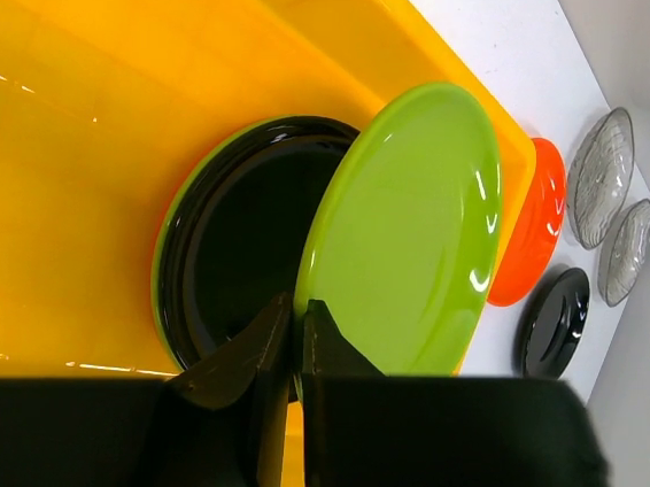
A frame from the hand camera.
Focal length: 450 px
how far forward must the claw go to be level with the orange plate at column 534, row 239
Approx. 8.2 in
tool tip to the green plate at column 399, row 260, distance please
Approx. 2.5 in
What is the lateral distance, with direction, from the gripper tips to the orange plate at column 534, row 239?
8.5 in right
